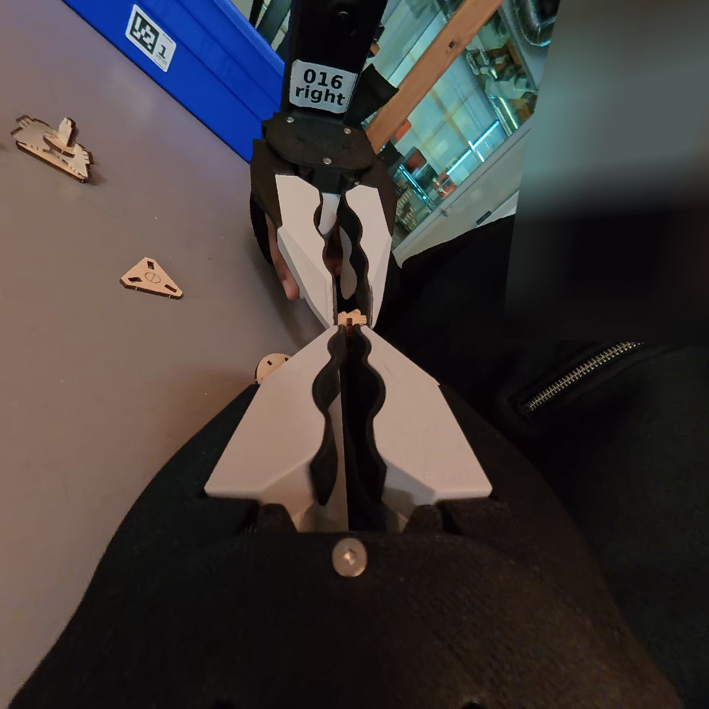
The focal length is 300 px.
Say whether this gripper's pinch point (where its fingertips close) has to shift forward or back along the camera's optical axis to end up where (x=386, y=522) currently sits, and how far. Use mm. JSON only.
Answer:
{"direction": "forward", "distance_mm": 39}

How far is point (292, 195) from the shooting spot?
6.83 inches

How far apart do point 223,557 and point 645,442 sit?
0.219 meters

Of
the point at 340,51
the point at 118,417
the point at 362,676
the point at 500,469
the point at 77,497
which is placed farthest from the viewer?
the point at 340,51

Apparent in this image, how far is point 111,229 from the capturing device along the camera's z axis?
0.173 meters

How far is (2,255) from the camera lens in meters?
0.124

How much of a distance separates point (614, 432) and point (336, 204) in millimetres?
229

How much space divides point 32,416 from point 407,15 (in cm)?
609.5

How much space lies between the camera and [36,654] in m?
0.076

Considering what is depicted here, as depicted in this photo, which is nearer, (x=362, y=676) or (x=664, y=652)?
(x=362, y=676)

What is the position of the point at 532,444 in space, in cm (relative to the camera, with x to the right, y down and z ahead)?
(12.5, 6.3, 20.9)

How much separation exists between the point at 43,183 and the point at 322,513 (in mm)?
231

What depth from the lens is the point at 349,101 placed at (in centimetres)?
20.0

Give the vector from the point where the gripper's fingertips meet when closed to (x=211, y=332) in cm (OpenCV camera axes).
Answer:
(-8.7, 0.1, 2.9)

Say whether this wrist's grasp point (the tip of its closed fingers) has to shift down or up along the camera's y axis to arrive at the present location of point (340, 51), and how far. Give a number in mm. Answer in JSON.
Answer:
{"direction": "up", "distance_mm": 155}

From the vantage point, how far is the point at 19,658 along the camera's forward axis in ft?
0.244

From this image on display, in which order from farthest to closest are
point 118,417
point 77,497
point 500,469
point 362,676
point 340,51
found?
1. point 340,51
2. point 118,417
3. point 77,497
4. point 500,469
5. point 362,676

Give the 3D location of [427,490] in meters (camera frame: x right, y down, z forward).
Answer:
(0.016, 0.030, 0.065)

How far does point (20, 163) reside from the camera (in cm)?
15.5

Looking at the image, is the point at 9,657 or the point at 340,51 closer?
the point at 9,657

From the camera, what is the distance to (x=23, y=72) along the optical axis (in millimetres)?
195

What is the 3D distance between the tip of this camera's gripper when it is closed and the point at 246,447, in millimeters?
91

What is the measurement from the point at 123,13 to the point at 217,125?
109 mm

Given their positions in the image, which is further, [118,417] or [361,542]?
[118,417]

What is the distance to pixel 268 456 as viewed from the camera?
7.2cm

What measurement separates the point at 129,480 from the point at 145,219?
171 millimetres

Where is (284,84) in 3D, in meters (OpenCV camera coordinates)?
(-0.045, -0.173, 0.191)
